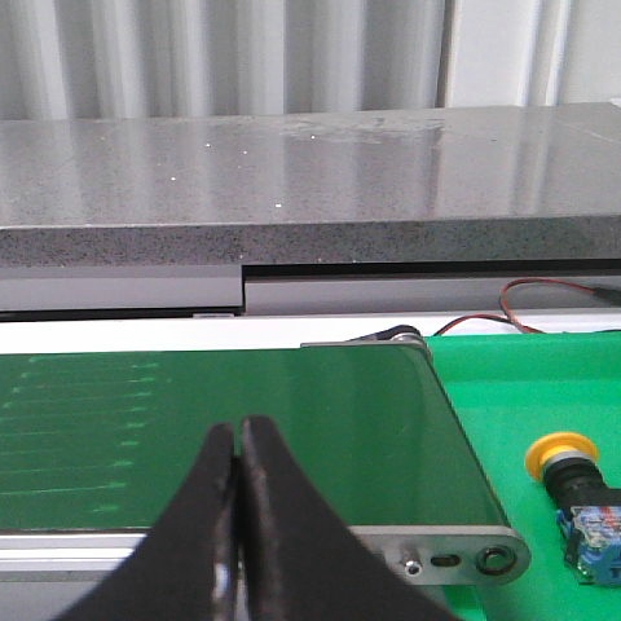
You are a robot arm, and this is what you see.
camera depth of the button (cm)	28.6
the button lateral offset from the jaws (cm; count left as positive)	-15.6
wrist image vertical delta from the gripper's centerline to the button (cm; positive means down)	+11.4
